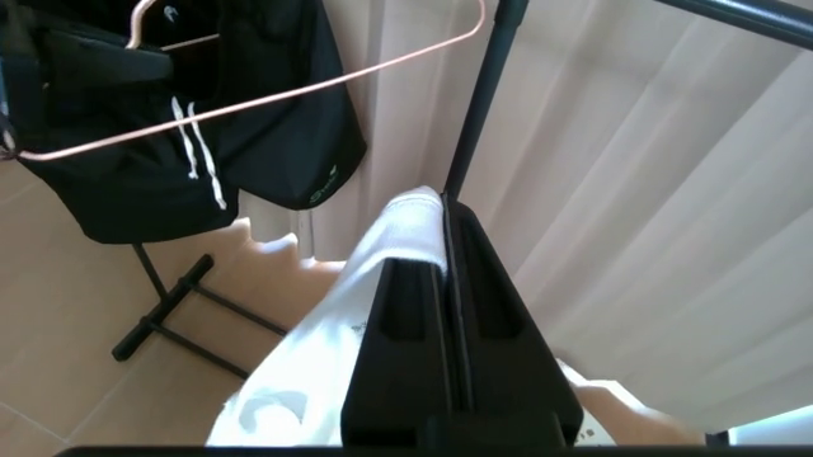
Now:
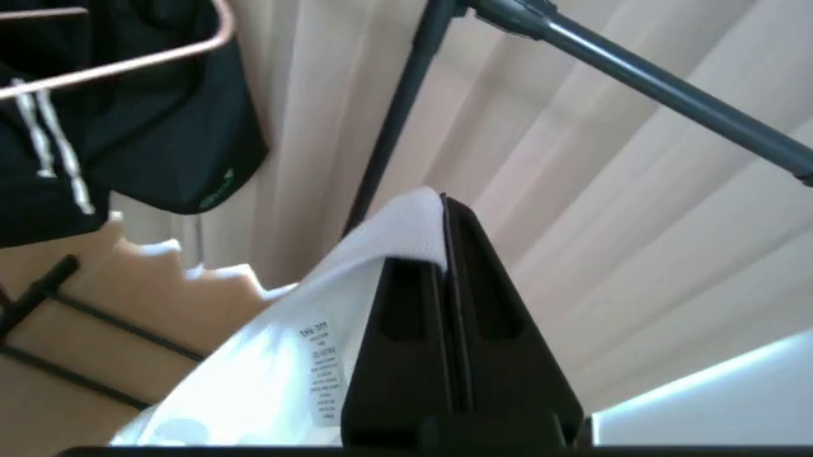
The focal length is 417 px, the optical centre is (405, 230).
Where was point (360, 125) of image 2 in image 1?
[451, 117]
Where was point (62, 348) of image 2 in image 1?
[203, 332]
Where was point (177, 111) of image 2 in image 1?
[289, 114]
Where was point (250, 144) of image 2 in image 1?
[351, 141]
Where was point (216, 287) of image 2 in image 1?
[324, 282]
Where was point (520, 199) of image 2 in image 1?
[624, 181]
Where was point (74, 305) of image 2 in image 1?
[211, 297]
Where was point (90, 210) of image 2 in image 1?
[223, 205]
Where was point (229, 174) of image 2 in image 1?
[333, 170]
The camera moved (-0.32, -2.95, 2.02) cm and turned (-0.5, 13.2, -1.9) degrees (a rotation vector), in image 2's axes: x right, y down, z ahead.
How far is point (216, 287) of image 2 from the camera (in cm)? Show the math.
Same point in image 1: (324, 282)
Lens distortion: small
Corrected for the turn = (324, 282) rotated by (0.5, -13.2, 1.9) degrees = (216, 278)
Disparity in y = 278 - 287 = -9 px, too small to triangulate
Estimated depth ≈ 131.8 cm
